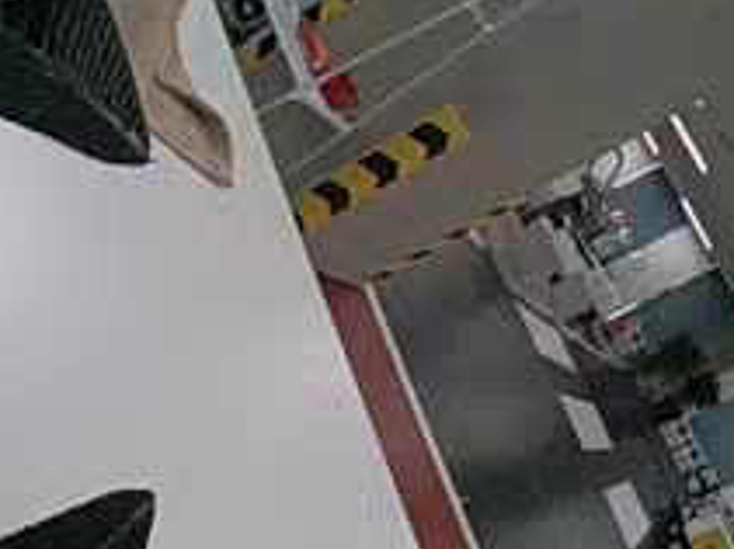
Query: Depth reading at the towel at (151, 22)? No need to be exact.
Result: Approx. 0.6 m
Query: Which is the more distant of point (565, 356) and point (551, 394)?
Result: Point (565, 356)
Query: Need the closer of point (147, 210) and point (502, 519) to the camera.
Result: Point (147, 210)
